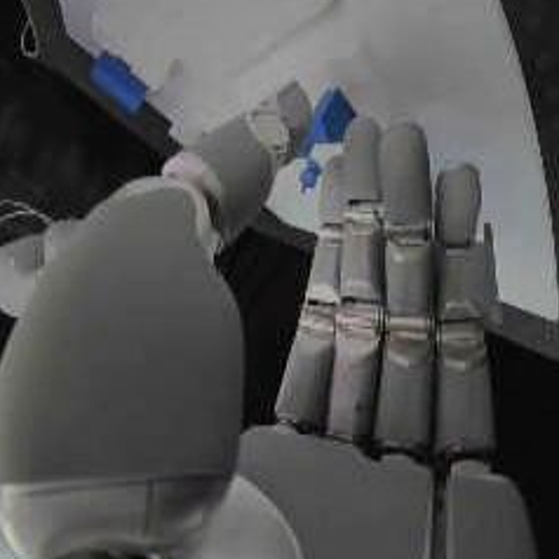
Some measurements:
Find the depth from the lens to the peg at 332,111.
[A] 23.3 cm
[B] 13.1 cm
[B]
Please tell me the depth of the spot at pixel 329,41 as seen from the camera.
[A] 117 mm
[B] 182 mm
[A]
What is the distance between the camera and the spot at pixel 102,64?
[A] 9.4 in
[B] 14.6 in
[A]
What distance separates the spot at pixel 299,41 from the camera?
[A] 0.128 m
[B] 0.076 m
[A]
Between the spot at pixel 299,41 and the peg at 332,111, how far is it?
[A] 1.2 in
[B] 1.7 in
[A]
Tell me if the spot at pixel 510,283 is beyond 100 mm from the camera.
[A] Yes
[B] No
[A]
